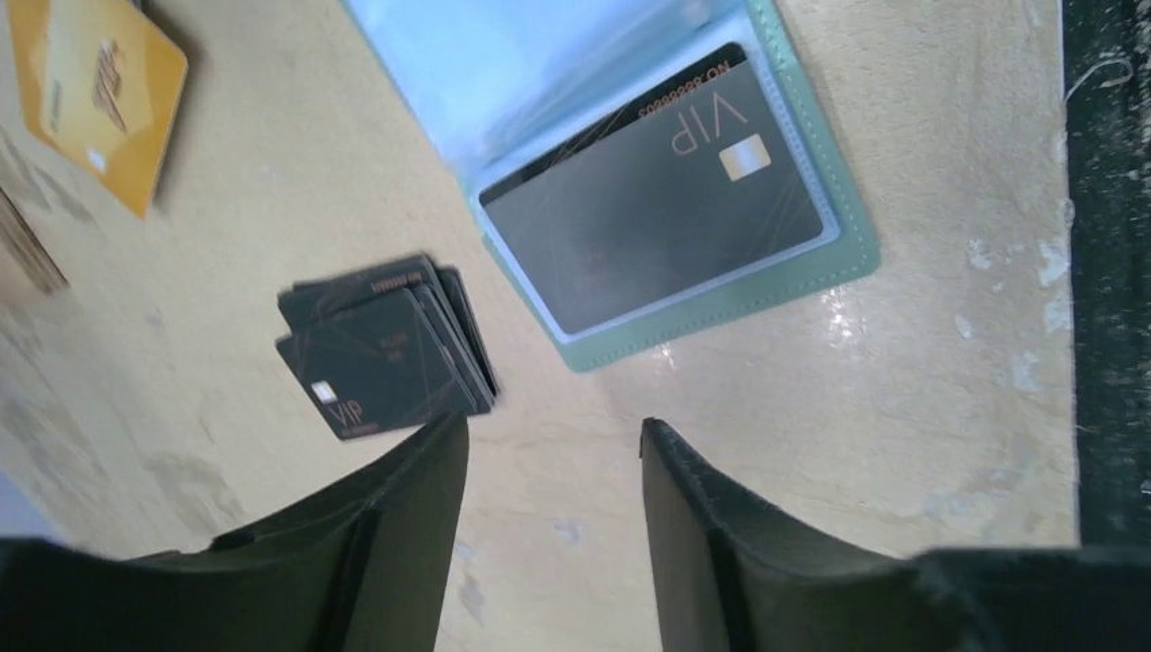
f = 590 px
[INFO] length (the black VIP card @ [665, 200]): 8.6 cm
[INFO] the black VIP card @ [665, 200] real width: 5.5 cm
